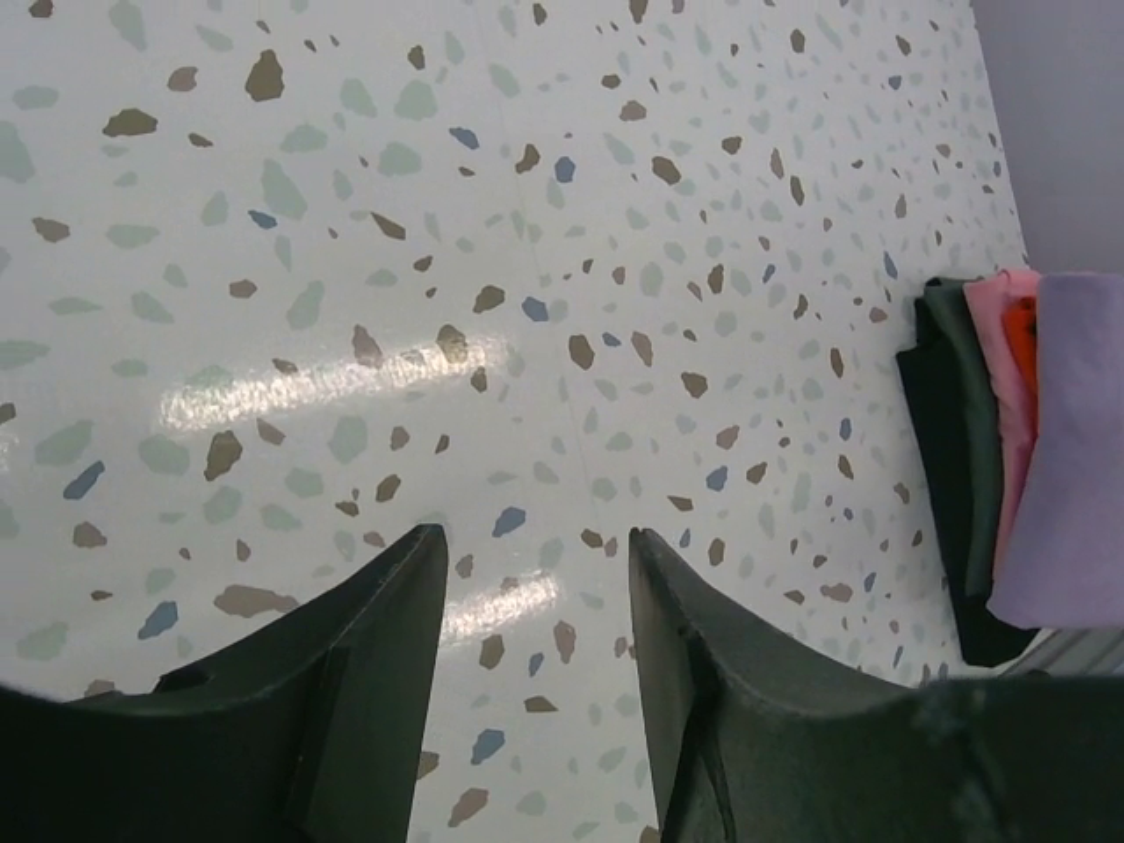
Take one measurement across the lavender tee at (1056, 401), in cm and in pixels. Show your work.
Actual size ≈ 22.6 cm
Endpoints: (1056, 276), (1056, 626)
Size in the image = 626 − 276 = 350 px
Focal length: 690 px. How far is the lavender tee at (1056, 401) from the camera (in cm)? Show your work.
Depth = focal length × actual size ÷ size in the image = 690 × 22.6 ÷ 350 = 44.6 cm
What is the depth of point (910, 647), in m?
0.475
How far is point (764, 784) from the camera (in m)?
0.054
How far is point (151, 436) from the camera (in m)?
0.259
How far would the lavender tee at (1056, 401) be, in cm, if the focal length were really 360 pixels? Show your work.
Depth = focal length × actual size ÷ size in the image = 360 × 22.6 ÷ 350 = 23.2 cm
